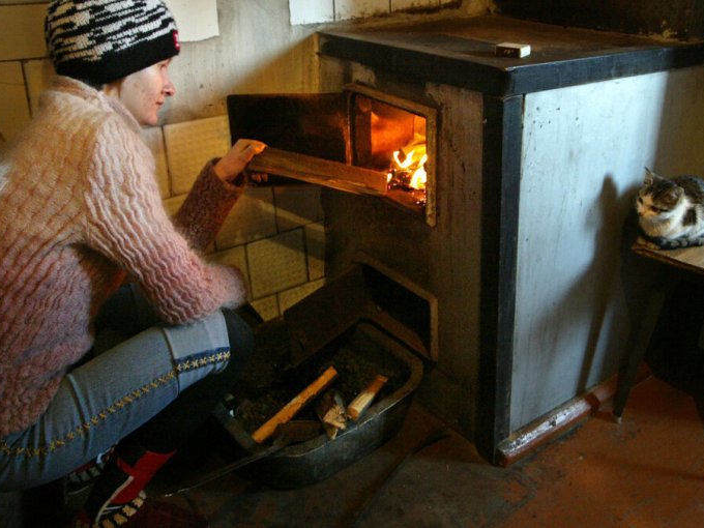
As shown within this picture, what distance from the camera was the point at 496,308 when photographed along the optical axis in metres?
1.59

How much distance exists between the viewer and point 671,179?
1.64 metres

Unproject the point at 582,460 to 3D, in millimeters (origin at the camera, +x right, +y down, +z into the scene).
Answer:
(654, 557, 1794)

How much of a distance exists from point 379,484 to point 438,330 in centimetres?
45

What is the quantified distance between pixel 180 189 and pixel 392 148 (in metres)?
0.66

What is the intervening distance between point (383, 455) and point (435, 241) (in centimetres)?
64

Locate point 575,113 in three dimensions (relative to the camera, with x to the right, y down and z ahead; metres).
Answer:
(0.52, -0.35, 1.49)

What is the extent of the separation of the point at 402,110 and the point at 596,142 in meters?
0.53

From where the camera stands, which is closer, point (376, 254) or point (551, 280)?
point (551, 280)

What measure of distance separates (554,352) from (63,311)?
127 cm

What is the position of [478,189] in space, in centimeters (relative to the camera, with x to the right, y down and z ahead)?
(30, -18, 151)

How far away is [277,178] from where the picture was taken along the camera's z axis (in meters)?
1.76

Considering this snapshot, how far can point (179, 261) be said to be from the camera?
1304 mm

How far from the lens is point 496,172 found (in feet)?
4.72

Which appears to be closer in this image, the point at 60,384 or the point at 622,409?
the point at 60,384

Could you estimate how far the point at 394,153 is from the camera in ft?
6.51

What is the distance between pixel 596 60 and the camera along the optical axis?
1.45 meters

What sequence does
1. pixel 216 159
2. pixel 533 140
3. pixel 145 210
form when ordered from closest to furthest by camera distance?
pixel 145 210 → pixel 533 140 → pixel 216 159

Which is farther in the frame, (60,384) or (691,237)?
(691,237)

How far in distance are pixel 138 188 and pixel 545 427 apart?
1318mm

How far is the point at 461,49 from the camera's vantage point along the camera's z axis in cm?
159

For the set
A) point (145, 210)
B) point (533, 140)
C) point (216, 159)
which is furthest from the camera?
point (216, 159)

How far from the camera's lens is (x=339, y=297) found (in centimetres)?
202
